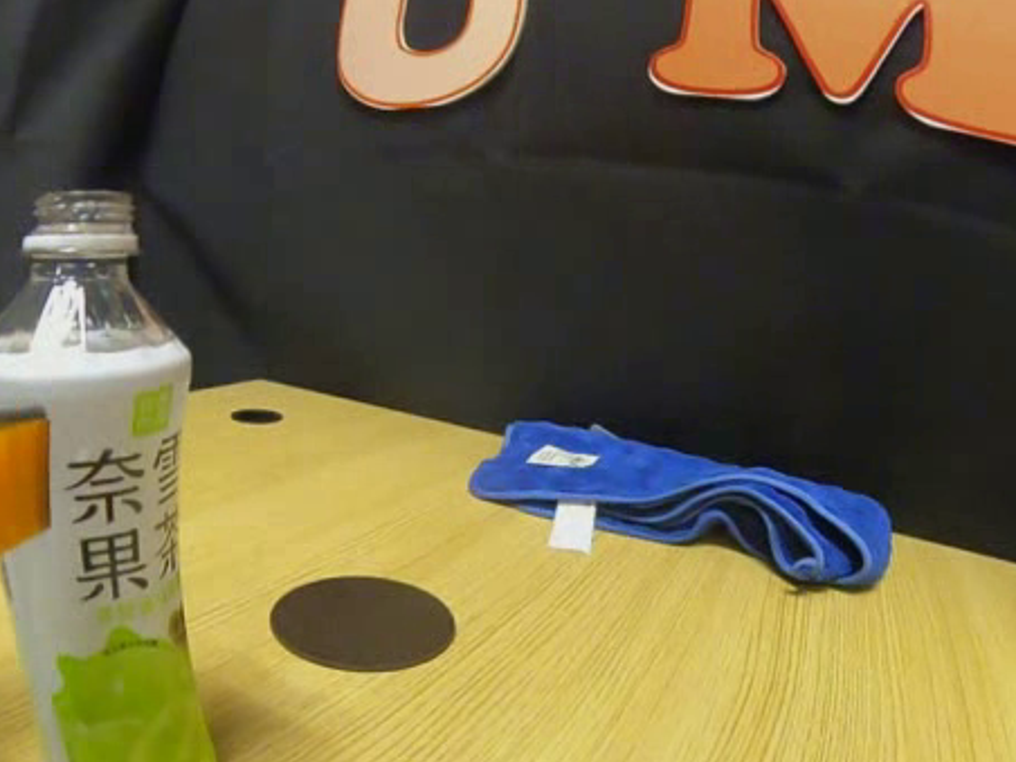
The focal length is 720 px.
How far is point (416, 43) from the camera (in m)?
0.591
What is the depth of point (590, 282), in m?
0.606
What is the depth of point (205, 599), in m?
0.357
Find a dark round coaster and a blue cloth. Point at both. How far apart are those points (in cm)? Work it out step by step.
Dark round coaster: at (367, 626), depth ≈ 34.9 cm
Blue cloth: at (668, 497), depth ≈ 50.6 cm
Offset across the image ≈ 20.3 cm
Depth offset = 50.6 − 34.9 = 15.7 cm
Distance = √(offset across the image² + depth offset²) = √(20.3² + 15.7²) = 25.7 cm
